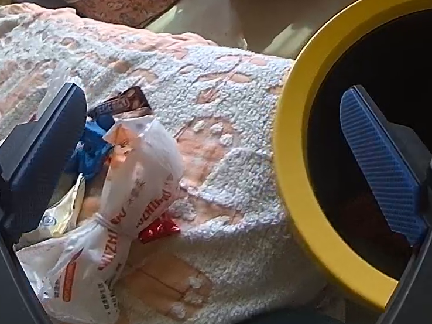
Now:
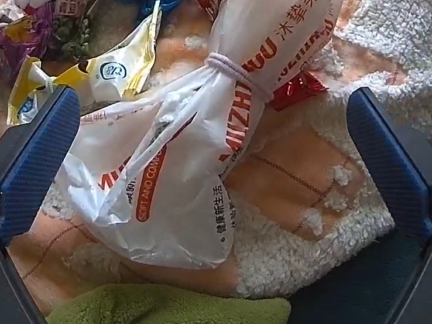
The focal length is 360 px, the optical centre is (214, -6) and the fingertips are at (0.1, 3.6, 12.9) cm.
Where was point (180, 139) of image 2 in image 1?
[80, 258]
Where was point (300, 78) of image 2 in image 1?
[157, 225]
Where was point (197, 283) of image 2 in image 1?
out of view
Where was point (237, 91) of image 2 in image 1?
[109, 234]
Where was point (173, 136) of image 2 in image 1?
[74, 257]
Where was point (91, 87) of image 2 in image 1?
[39, 229]
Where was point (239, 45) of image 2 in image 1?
[107, 209]
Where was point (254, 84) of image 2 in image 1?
[118, 230]
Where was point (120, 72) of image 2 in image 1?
[52, 222]
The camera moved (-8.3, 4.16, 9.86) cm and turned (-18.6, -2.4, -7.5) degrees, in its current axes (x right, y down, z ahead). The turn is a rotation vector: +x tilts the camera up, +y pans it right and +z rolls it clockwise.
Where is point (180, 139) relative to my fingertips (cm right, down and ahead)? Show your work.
In image 1: (80, 258)
Lens distortion: too large to triangulate
Depth ≈ 11.5 cm
Right of the camera ≈ -1.1 cm
Down from the camera ≈ 4.9 cm
From the fingertips = (right, down, depth) - fingertips = (-1.1, 4.9, 11.5) - (0.1, 3.6, 12.9) = (-1.2, 1.3, -1.4) cm
Would the fingertips close on that exact spot? yes
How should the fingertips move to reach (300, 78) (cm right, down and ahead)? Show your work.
In image 1: (157, 225)
Lens distortion: too large to triangulate
Depth ≈ 15.8 cm
Right of the camera ≈ 3.9 cm
Down from the camera ≈ 3.8 cm
From the fingertips = (right, down, depth) - fingertips = (3.9, 3.8, 15.8) - (0.1, 3.6, 12.9) = (3.8, 0.2, 2.9) cm
Would the fingertips close on that exact spot? no
